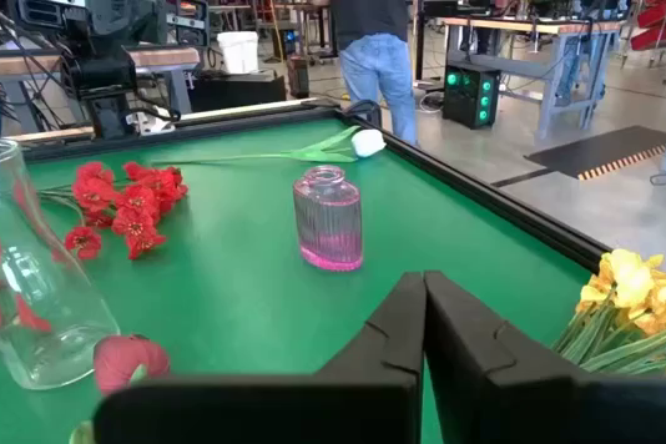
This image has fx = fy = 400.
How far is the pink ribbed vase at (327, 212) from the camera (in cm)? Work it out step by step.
Physical span ≈ 9.1 cm
Endpoints: (325, 166), (331, 269)
Span in the image = sqrt((331 - 325)^2 + (269 - 166)^2) = 103 px
Distance = focal length * physical span / span in the image = 400 * 9.1 / 103 = 35.3 cm
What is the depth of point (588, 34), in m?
3.220
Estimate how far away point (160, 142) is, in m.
0.638
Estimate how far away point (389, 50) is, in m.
1.607
